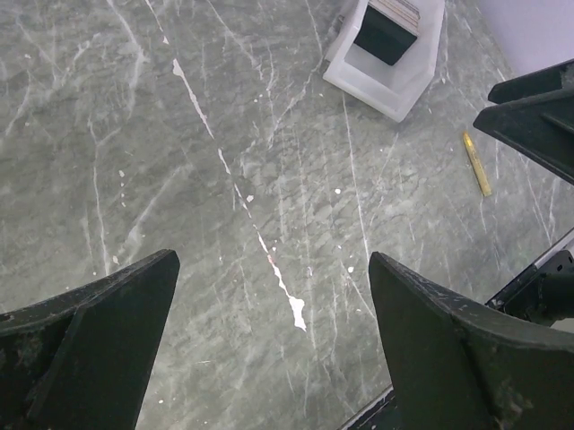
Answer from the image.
In camera coordinates, pixel (338, 126) has a depth of 453 millimetres.
The estimated depth of pixel (73, 245) from the camera is 305 millimetres.
The scene depth at pixel (489, 364) is 62 millimetres.
